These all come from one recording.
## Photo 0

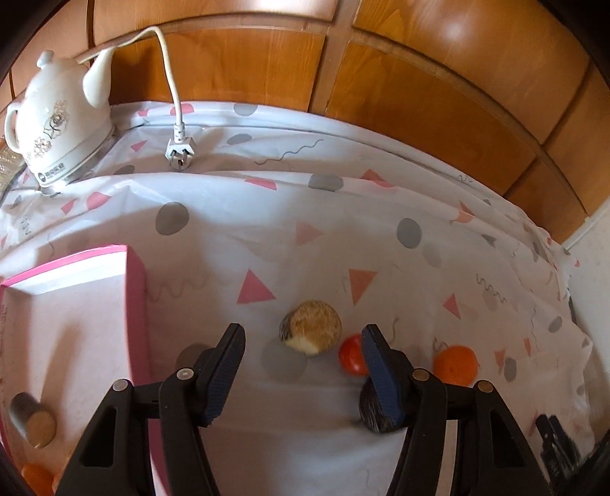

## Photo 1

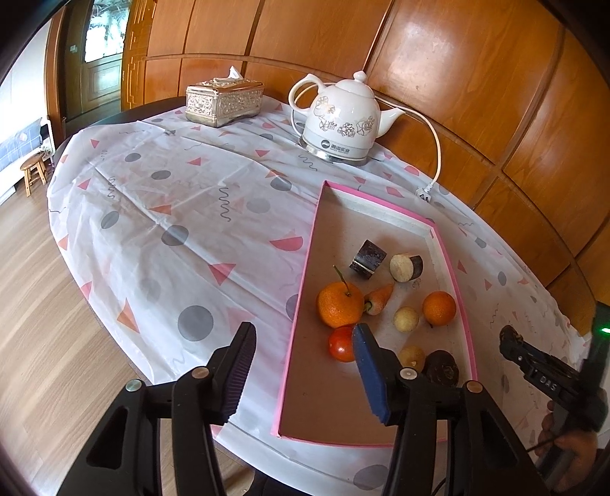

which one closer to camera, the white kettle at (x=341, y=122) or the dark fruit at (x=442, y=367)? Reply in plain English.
Should be the dark fruit.
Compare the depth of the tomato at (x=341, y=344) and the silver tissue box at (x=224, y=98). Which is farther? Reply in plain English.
The silver tissue box lies farther out.
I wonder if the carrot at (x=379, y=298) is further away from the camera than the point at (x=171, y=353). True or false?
True
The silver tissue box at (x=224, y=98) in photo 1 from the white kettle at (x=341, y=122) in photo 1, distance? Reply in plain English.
0.256m or so.
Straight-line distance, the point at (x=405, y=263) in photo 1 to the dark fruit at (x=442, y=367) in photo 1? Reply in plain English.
Straight line: 0.117m.
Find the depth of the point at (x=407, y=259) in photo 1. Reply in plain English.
Around 0.237m.
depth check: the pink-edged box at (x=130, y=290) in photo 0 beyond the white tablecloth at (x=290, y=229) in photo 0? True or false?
False
